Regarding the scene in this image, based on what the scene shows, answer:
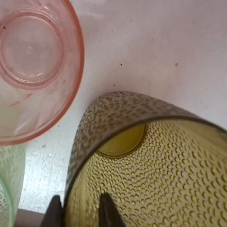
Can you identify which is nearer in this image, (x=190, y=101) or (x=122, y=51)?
(x=122, y=51)

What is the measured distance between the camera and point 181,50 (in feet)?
0.57

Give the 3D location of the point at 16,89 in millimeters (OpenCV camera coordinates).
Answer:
(-75, -17, 158)

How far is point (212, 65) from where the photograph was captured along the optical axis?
182 millimetres

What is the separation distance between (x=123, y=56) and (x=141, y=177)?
81mm

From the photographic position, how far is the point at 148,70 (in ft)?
0.57

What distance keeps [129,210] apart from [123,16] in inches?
4.79

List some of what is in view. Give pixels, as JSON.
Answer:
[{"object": "olive-brown dimpled see-through tumbler", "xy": [166, 184]}]

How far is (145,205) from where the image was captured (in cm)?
13.6

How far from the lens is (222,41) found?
17.8 centimetres

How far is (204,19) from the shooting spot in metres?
0.17

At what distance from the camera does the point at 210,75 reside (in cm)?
18.4

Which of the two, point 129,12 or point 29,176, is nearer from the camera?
point 129,12

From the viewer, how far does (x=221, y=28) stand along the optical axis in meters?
0.17

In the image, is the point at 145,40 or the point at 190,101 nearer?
the point at 145,40

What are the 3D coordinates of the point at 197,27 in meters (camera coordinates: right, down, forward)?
(0.062, -0.063, 0.171)

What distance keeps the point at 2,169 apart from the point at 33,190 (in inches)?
3.82

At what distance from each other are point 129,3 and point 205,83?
0.275 feet
